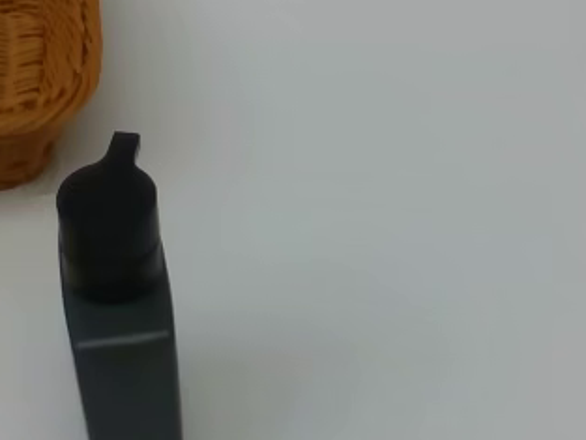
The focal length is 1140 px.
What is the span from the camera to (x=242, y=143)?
1.909ft

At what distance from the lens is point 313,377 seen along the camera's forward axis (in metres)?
0.475

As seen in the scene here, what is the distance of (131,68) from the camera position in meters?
0.626

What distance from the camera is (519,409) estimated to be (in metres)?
0.468

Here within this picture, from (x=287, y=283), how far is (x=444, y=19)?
225 millimetres

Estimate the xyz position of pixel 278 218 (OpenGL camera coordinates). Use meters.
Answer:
(-0.007, 0.001, -0.542)

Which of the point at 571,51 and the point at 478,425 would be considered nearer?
the point at 478,425

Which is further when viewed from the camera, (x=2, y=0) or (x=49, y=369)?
(x=2, y=0)

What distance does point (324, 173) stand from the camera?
1.862 ft

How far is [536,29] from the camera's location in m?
0.660

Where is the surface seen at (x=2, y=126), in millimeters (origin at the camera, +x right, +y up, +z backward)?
(-126, 41, -490)

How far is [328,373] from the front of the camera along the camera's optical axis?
1.564 ft

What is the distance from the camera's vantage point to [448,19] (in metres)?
0.664

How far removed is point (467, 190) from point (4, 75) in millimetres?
253

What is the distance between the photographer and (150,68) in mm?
626

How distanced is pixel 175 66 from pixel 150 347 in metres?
0.300

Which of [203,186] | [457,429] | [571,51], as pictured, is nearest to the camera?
[457,429]

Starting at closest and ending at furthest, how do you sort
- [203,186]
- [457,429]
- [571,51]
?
[457,429], [203,186], [571,51]

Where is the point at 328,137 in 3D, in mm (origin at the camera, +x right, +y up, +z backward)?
(18, 42, -586)

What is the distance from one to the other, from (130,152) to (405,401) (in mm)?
169

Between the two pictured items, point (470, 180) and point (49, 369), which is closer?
point (49, 369)

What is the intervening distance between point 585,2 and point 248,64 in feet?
0.658

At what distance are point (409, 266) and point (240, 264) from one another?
76 millimetres
